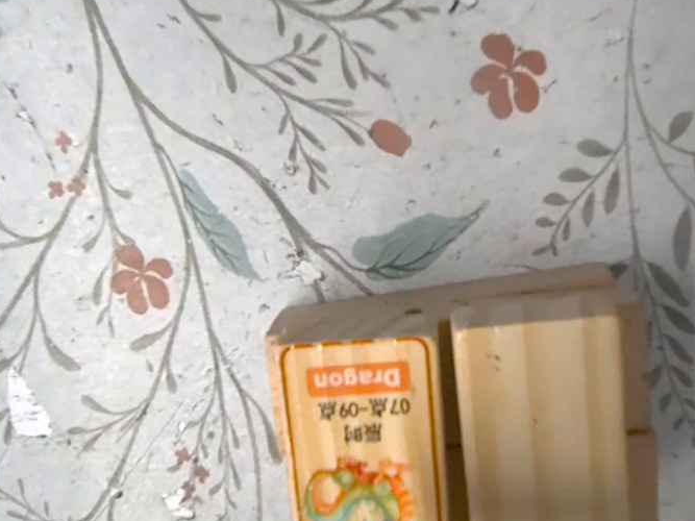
Give me the range from the camera to point (x=217, y=95). Report lengths in cm. Return JSON. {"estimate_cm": 16.2}
what is distance of point (x=98, y=5) to the camera
Report lengths in cm. Return JSON. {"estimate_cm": 16.1}
From this vantage point, how far off is point (x=527, y=158)? Report lengths in cm. Return JSON. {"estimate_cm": 15.6}
